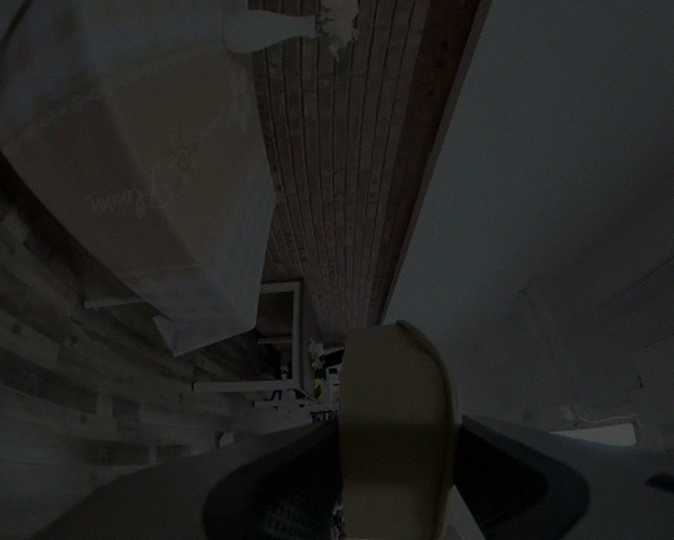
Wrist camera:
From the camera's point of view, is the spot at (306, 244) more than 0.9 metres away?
Yes
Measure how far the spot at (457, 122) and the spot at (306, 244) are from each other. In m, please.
Roughly 1.08 metres
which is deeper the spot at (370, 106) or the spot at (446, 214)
The spot at (446, 214)
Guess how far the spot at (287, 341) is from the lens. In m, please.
Roughly 2.77 metres
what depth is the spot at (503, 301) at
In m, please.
Roughly 2.07 metres
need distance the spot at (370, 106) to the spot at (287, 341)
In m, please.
Roughly 2.52 metres
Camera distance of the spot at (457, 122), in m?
Roughly 0.78 metres
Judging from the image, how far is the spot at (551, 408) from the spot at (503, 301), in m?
Roughly 1.29 metres
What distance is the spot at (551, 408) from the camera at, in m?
Roughly 1.50 metres
